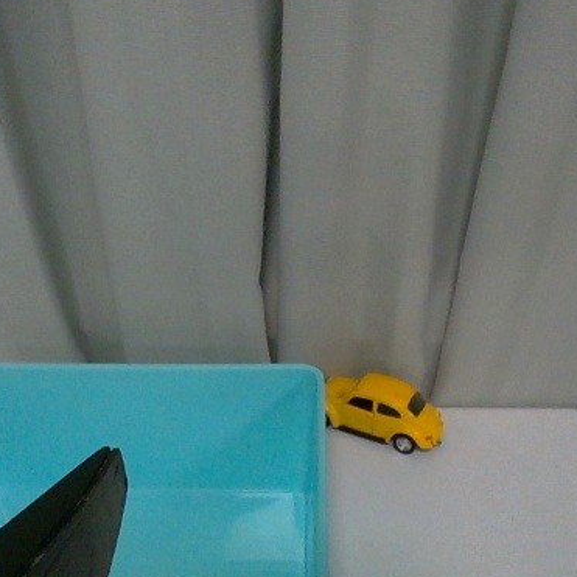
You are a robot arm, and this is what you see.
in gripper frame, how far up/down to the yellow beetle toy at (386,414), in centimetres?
down: 21.7

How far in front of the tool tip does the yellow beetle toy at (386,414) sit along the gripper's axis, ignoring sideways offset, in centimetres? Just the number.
28.3

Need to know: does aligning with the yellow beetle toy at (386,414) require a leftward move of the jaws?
no

